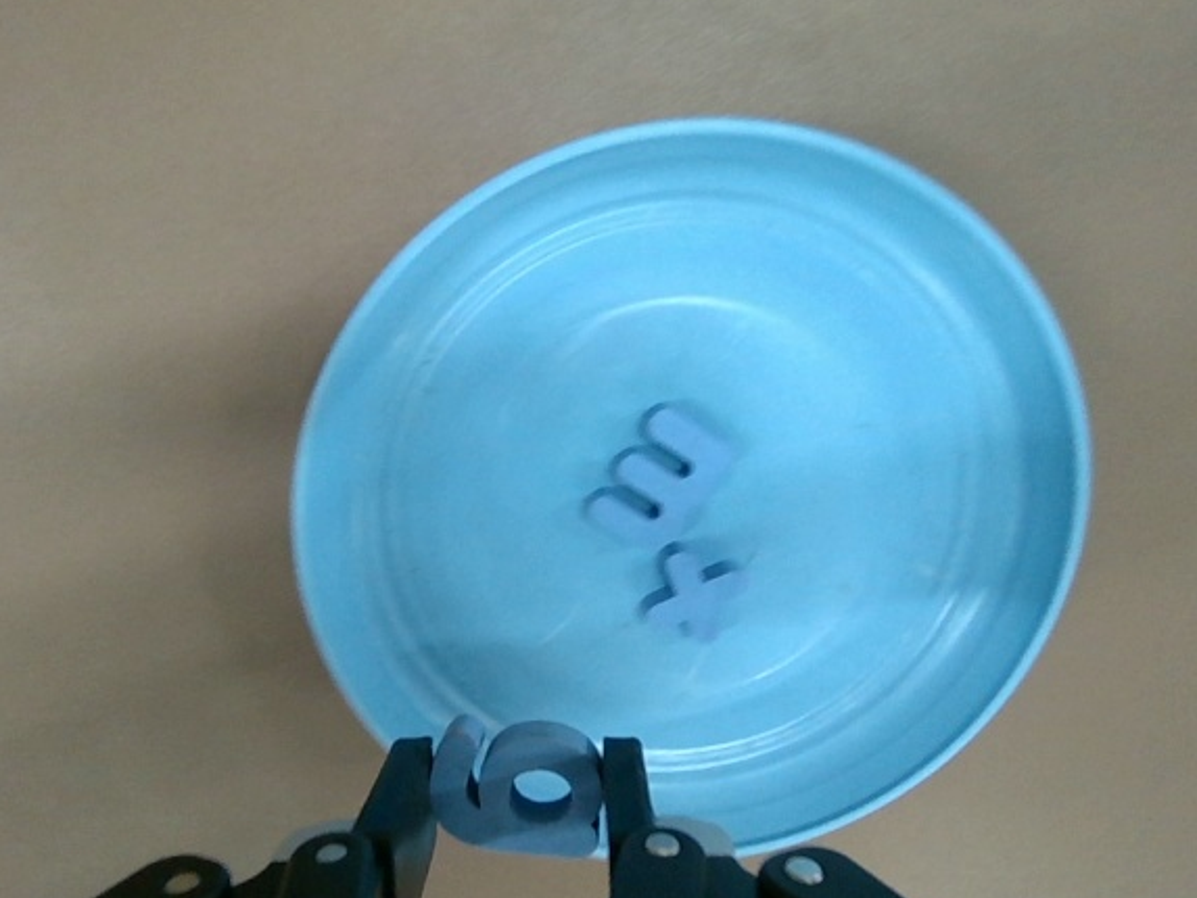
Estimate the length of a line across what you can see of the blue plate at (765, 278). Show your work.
Actual span ~ 19.1 cm
Opposite edges: (332, 353), (1067, 579)
Span in pixels = sqrt((1067 - 332)**2 + (579 - 353)**2) = 769 px
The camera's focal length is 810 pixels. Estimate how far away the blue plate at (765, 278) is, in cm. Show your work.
Distance from the camera = focal length * actual span / span in pixels = 810 * 19.1 / 769 = 20.1 cm
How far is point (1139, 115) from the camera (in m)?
0.195
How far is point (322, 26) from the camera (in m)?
0.185
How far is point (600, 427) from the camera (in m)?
0.213
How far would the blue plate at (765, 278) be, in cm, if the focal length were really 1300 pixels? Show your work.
Distance from the camera = focal length * actual span / span in pixels = 1300 * 19.1 / 769 = 32.3 cm
